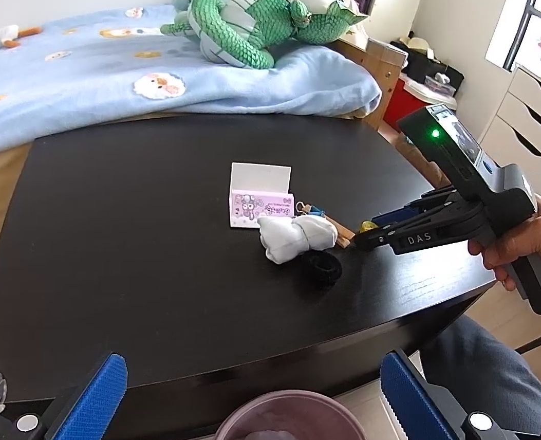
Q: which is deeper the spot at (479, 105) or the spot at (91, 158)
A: The spot at (479, 105).
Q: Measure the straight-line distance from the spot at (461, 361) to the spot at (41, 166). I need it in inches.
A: About 24.9 in.
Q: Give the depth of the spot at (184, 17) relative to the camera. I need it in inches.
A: About 22.4 in.
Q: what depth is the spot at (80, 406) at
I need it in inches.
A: About 2.6 in.
